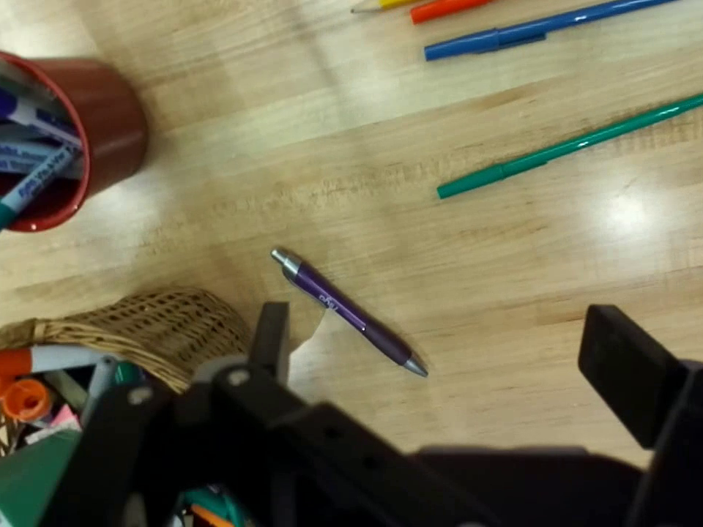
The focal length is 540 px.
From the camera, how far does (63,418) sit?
28.3 centimetres

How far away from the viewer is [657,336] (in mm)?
355

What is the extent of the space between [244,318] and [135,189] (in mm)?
115

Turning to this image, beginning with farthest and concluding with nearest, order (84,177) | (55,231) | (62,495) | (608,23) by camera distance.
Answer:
(55,231), (608,23), (84,177), (62,495)

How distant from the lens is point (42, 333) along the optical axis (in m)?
0.264

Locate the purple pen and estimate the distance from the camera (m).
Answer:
(349, 312), 0.359 m

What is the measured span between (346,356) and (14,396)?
0.667 feet

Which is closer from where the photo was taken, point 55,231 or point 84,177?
point 84,177

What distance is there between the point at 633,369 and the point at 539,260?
0.215m

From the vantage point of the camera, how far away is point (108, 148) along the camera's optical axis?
289 millimetres

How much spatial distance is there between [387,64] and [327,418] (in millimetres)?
261

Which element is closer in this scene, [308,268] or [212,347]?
[212,347]

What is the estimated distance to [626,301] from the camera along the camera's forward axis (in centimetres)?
34.8

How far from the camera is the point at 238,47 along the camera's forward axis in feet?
1.034

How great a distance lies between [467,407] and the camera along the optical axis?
0.391 meters

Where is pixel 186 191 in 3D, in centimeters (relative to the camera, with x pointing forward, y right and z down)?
(35.2, -10.9, -4.8)

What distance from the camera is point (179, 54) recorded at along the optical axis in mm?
320

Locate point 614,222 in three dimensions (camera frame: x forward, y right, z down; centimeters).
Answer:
(33.0, 15.9, -2.5)
